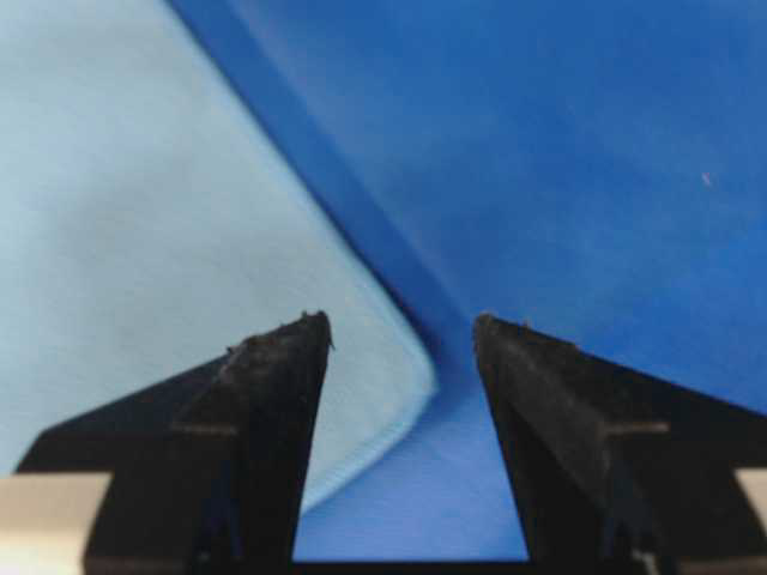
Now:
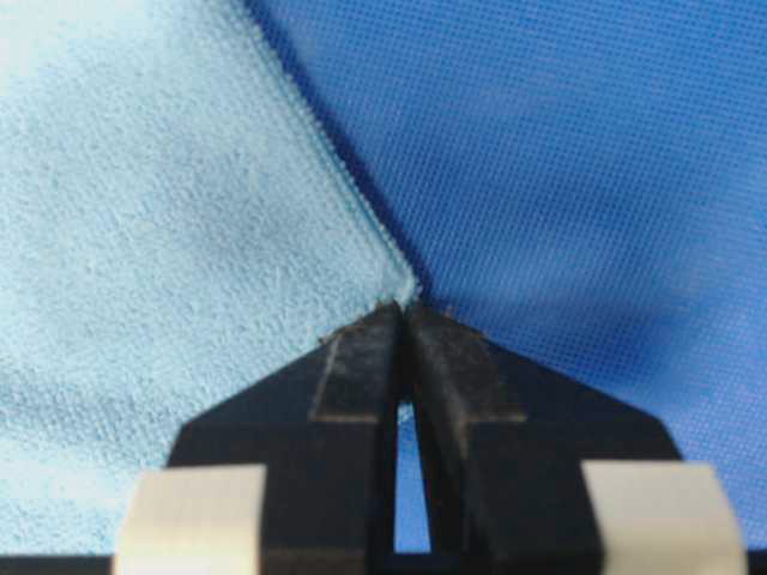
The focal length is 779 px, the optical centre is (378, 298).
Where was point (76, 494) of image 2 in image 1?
out of view
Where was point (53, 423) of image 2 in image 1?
out of view
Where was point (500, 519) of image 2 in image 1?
on the gripper
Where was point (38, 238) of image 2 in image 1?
out of view
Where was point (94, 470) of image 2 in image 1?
out of view
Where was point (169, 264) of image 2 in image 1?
out of view
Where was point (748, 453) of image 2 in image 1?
out of view
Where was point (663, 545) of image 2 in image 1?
out of view
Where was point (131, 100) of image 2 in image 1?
out of view
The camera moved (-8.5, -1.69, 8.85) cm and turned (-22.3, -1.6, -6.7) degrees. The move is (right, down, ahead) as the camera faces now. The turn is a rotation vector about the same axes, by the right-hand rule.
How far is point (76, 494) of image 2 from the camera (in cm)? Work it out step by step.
Same point in image 1: out of view, so can't triangulate
Depth by eye ≈ 16.5 cm
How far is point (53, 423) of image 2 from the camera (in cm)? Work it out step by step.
Same point in image 1: out of view, so can't triangulate
Depth by eye ≈ 16.4 cm
